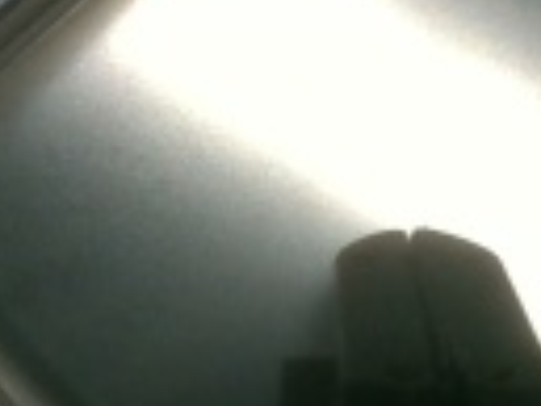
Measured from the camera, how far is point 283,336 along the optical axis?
0.114m

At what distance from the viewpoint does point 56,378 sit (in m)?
0.115

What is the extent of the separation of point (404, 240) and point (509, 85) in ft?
0.082

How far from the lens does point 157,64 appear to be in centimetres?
12.1

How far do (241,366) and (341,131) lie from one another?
3.3 centimetres

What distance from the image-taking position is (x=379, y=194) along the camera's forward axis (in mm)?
117

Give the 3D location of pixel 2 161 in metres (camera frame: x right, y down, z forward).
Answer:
(-0.034, -0.005, 0.120)

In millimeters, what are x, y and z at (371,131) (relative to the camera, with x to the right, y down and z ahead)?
(13, -9, 118)

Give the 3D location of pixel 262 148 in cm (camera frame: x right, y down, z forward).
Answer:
(-0.1, -0.7, 11.8)

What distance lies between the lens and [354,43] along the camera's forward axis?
0.120 metres

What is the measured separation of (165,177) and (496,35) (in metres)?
0.047

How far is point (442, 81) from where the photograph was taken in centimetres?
11.9

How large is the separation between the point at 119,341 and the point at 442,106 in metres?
0.051

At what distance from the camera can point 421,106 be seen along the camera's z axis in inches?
4.66

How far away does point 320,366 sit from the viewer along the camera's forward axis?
8.5 cm

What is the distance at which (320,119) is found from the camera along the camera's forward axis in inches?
4.67

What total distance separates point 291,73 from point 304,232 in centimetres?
2.1
